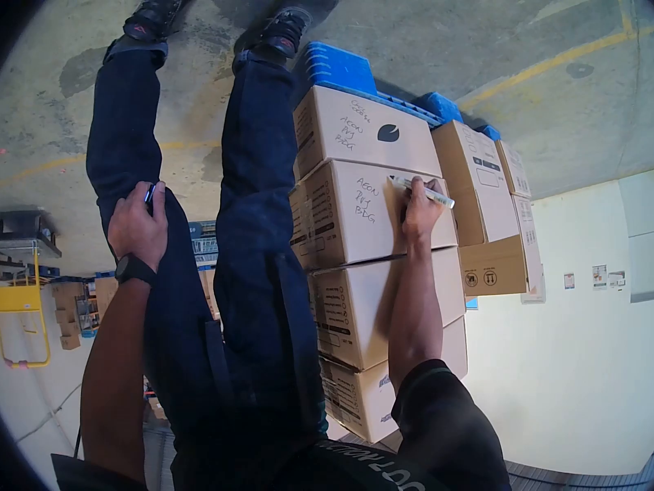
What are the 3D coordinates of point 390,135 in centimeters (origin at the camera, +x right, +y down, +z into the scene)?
(13.9, -24.9, 51.8)

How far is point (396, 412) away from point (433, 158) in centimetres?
59.9

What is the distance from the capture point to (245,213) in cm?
37.9

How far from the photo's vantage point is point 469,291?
95.3 centimetres

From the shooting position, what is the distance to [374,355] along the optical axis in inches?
15.92

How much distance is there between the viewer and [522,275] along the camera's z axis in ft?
2.492

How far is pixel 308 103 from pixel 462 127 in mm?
485

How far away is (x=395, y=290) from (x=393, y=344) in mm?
99

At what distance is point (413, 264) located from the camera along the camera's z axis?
1.381 feet

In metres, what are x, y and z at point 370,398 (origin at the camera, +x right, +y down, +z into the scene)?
(0.074, 0.278, 0.394)

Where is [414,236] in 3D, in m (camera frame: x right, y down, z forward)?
(0.157, -0.016, 0.438)

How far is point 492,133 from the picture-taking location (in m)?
0.934

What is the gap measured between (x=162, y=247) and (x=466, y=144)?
78.3 centimetres

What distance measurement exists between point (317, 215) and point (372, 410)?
0.386m

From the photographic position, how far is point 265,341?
377mm

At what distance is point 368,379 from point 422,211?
12.48 inches

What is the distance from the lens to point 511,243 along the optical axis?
76.2cm

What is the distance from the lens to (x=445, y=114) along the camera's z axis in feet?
2.251
